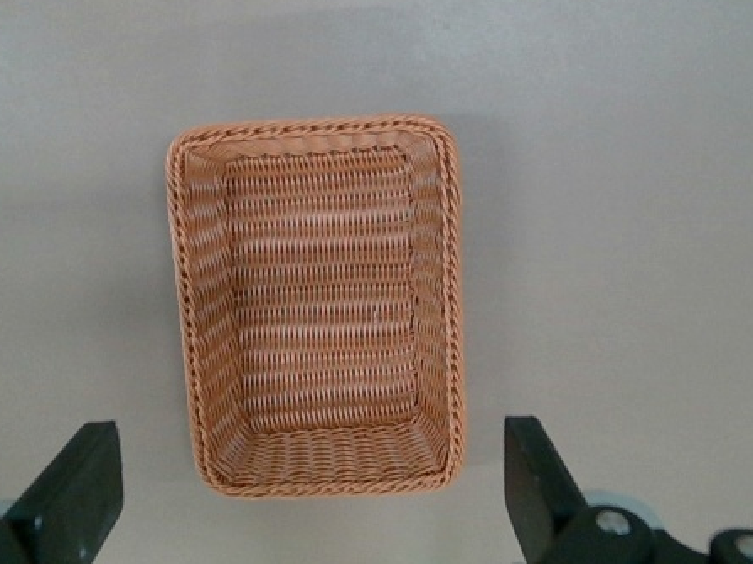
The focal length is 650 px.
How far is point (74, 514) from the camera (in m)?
0.12
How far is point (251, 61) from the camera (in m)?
0.59
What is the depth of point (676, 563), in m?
0.10
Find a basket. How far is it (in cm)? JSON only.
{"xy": [320, 310], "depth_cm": 62.5}
